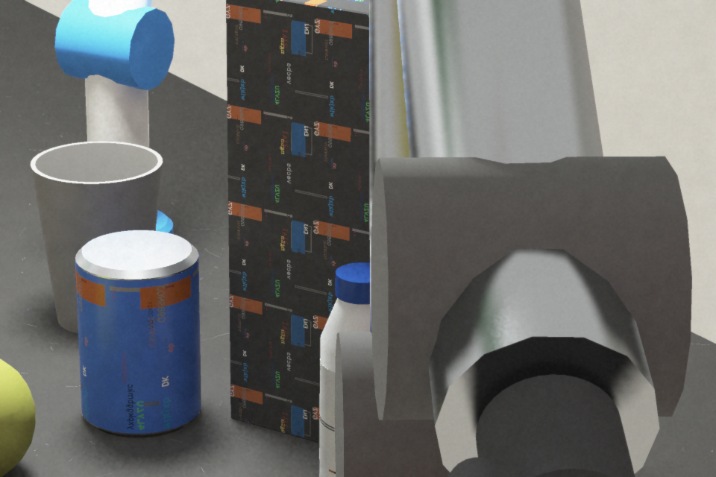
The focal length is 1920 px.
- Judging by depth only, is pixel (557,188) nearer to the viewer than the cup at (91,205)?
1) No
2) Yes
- 2)
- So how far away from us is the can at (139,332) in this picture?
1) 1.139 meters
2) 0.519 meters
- 1)
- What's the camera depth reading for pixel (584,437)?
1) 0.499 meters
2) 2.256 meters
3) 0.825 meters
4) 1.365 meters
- 1)
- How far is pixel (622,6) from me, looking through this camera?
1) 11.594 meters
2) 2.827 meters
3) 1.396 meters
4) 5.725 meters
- 4)
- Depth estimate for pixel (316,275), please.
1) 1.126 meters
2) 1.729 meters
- 1)
